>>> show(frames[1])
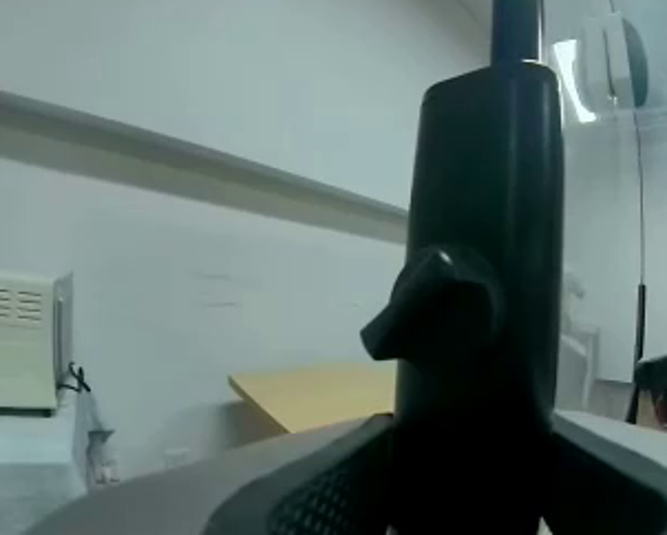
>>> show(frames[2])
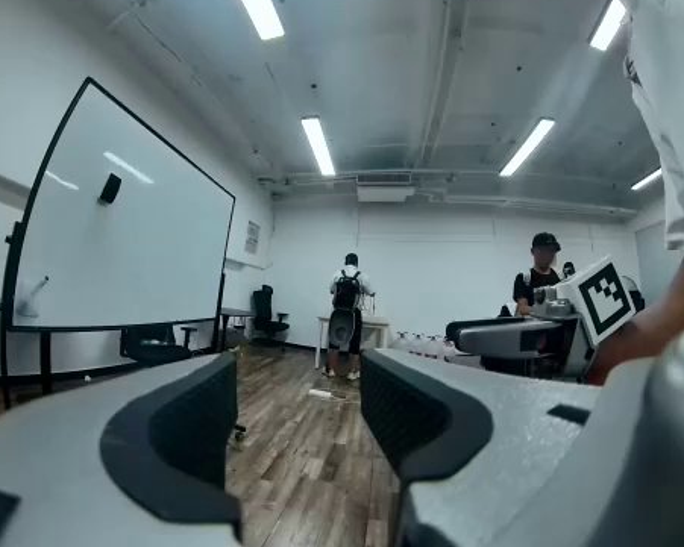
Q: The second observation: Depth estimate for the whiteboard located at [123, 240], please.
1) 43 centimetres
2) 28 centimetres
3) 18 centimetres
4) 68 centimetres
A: 4
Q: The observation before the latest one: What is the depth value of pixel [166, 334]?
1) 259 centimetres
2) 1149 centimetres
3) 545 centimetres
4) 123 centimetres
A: 4
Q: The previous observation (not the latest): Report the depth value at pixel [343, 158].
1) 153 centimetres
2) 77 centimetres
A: 1
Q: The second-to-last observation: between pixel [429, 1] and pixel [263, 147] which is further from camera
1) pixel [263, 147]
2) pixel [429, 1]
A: 2
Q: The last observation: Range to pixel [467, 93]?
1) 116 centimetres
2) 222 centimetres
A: 2
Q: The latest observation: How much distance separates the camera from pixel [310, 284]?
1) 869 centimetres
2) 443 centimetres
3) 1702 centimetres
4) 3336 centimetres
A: 2
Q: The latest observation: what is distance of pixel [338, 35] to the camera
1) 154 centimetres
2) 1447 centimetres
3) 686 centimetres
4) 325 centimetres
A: 1
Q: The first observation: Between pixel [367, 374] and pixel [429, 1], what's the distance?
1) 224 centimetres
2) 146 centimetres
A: 1
